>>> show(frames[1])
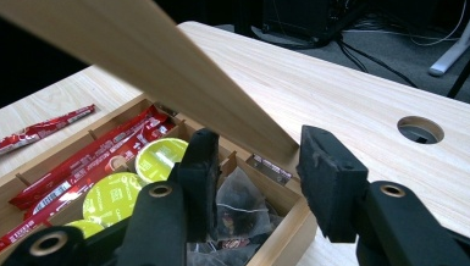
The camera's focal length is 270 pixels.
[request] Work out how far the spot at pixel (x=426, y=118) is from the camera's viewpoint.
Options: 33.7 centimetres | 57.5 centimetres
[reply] 33.7 centimetres
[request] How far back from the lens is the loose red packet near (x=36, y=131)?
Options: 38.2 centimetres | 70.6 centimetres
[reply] 38.2 centimetres
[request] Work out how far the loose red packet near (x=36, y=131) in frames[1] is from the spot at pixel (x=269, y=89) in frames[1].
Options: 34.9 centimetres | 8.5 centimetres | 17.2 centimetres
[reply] 34.9 centimetres
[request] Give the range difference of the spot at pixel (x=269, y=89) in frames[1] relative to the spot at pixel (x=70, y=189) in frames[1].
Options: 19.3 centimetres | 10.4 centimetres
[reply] 19.3 centimetres
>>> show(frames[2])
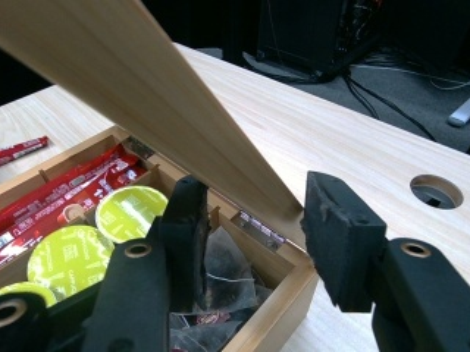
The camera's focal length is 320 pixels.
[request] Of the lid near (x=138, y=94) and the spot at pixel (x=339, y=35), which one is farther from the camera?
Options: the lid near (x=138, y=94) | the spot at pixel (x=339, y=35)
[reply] the spot at pixel (x=339, y=35)
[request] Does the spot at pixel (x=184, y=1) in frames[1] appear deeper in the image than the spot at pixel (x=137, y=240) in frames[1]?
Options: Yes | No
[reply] Yes
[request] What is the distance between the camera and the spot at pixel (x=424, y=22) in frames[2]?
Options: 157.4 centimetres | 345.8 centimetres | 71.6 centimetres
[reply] 157.4 centimetres
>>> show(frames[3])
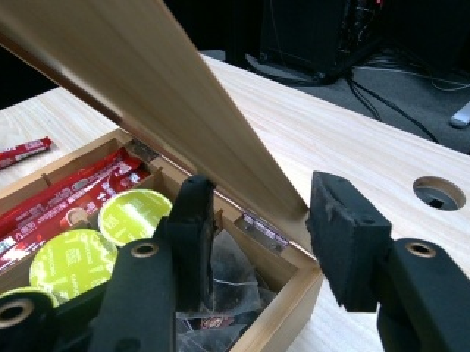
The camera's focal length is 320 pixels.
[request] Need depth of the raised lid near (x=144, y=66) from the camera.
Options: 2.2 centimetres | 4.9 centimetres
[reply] 4.9 centimetres
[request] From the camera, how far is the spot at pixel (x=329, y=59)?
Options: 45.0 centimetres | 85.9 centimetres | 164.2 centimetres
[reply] 164.2 centimetres
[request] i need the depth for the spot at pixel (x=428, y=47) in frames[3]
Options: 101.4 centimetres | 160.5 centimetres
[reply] 160.5 centimetres
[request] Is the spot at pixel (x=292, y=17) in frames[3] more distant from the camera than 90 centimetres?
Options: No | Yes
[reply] Yes
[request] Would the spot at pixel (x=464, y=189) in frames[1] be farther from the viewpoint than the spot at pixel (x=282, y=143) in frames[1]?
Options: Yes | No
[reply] Yes
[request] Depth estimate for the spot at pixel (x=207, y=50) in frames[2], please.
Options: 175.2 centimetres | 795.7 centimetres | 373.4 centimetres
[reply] 175.2 centimetres
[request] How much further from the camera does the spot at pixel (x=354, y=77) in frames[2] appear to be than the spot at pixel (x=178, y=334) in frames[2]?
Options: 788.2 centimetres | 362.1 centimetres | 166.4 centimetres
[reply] 166.4 centimetres
